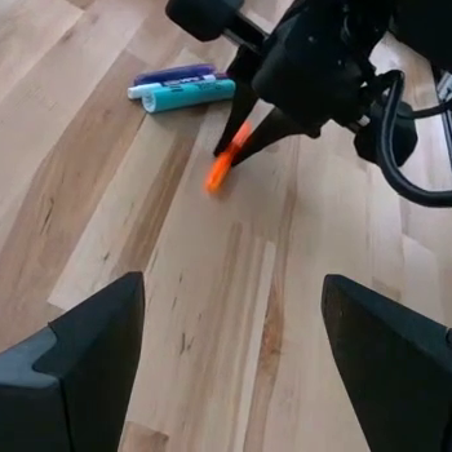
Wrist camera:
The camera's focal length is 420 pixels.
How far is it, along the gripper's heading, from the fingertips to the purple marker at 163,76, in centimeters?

Around 27.4 cm.

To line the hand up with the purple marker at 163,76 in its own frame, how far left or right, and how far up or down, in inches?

1.7 in to the left and 2.0 in up.

